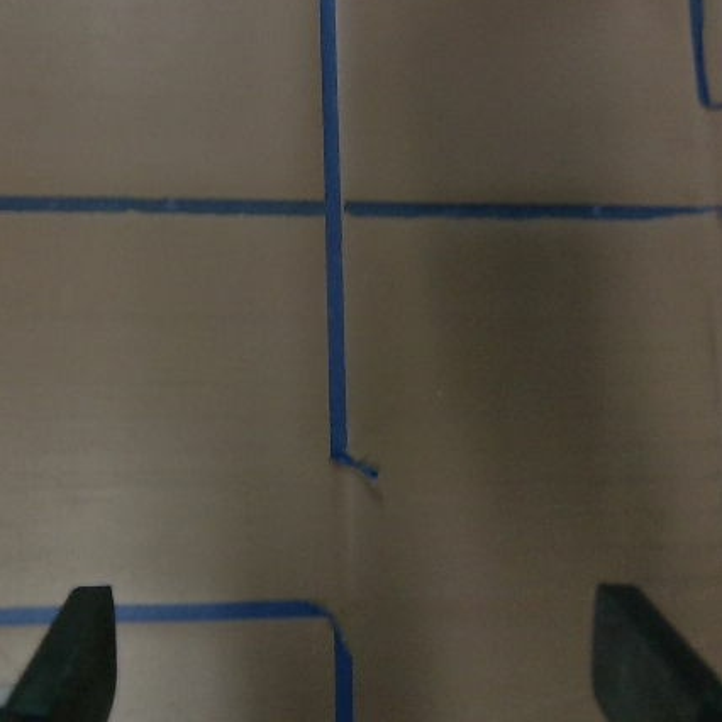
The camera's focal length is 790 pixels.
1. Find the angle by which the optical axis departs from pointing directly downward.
7°.
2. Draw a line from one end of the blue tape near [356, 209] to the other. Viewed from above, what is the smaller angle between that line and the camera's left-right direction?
0°.
